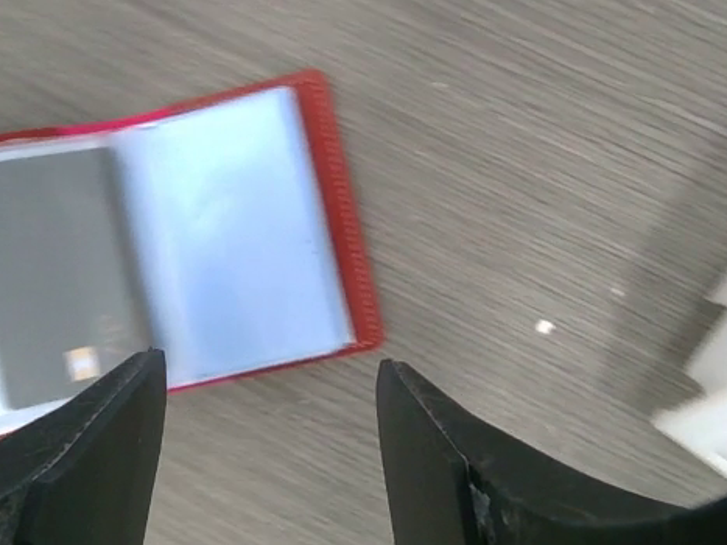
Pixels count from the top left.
[request] Scanning this image right to left, as in Arabic, would you reach the small red folding card holder located at (115, 237) before or after the centre?
[reply] After.
[request] One statement says the small red folding card holder located at (115, 237) is right of the image centre; another says it is left. Which should be accepted, the second or the first?
[reply] The second.
[request] Was the camera aimed too far right to have the greyish credit card located at (52, 237) centred?
[reply] Yes.
